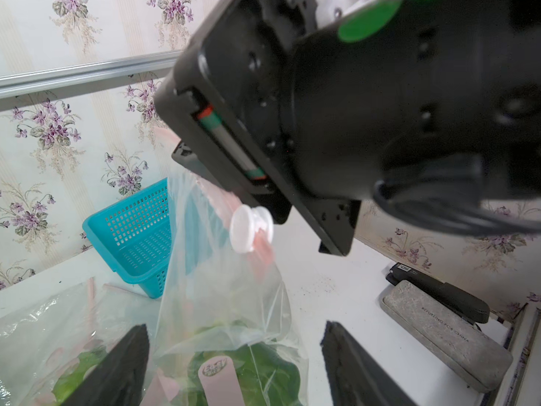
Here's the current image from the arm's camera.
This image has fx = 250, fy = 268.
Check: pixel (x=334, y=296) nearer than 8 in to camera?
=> no
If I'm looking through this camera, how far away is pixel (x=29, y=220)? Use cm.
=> roughly 50.7 cm
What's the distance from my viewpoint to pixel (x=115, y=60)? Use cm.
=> roughly 49.2 cm
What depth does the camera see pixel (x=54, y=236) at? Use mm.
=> roughly 555 mm
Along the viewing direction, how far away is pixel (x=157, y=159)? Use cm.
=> roughly 68.2 cm
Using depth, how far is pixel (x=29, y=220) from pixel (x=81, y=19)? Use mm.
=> roughly 434 mm
